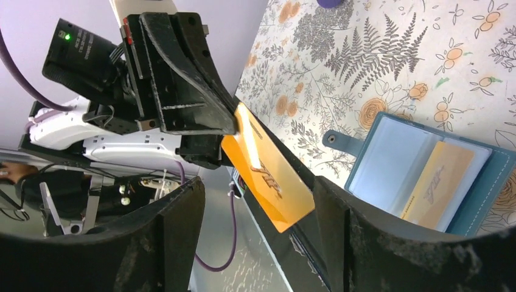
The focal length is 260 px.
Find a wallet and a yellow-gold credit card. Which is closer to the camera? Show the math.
Wallet: at (409, 143), depth: about 26.0 cm
Yellow-gold credit card: at (282, 193), depth: about 18.4 cm
Compare the depths: 18.4 < 26.0
Closer: yellow-gold credit card
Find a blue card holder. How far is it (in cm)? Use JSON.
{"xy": [493, 176], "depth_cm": 17.4}
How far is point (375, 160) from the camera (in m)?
0.292
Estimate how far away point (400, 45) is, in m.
0.303
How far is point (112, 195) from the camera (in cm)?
131.5
